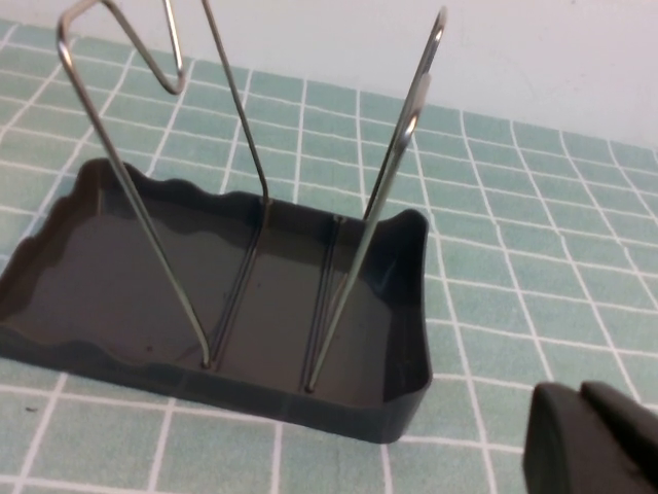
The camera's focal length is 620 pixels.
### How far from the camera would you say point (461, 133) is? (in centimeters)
That's 66 cm.

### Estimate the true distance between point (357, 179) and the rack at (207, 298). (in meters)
About 0.20 m, straight-line.

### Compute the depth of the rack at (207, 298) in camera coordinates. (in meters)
0.39 m, roughly.

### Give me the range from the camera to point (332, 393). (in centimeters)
That's 35 cm.

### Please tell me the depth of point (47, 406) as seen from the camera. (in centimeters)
Somewhere near 31 cm.

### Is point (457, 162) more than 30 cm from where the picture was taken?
yes

